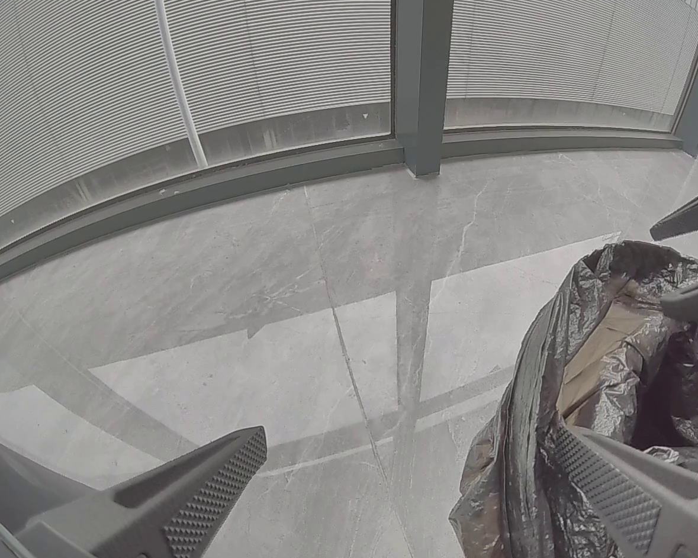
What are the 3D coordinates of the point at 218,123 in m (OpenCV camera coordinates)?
(-0.326, -0.369, 0.681)

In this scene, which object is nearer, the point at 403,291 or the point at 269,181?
the point at 403,291

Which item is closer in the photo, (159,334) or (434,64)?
(159,334)

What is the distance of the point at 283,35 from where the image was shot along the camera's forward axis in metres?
0.574

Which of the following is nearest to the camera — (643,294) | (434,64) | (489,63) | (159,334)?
(643,294)

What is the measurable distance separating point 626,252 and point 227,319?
487mm

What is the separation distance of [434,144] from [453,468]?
653 mm

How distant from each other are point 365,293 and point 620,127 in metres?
1.301

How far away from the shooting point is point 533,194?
2.040ft

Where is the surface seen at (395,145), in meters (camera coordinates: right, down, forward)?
(0.111, -0.347, 0.750)

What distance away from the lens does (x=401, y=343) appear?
0.402m

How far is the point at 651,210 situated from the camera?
548 mm

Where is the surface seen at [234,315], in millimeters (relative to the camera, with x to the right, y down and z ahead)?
(-178, 56, 471)

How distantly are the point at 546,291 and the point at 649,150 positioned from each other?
115.7cm

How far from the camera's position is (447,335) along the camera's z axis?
1.313 feet

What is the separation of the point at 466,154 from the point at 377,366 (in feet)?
2.193

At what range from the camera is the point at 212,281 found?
1.742 ft

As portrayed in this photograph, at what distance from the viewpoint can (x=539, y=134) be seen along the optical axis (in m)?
0.776

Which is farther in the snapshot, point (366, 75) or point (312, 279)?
point (366, 75)

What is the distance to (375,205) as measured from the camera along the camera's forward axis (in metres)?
0.643

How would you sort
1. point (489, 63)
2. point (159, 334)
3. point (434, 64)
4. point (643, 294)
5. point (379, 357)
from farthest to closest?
point (489, 63) > point (434, 64) > point (159, 334) > point (379, 357) > point (643, 294)

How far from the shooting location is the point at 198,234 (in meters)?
0.644

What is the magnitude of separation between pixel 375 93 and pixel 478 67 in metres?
0.296
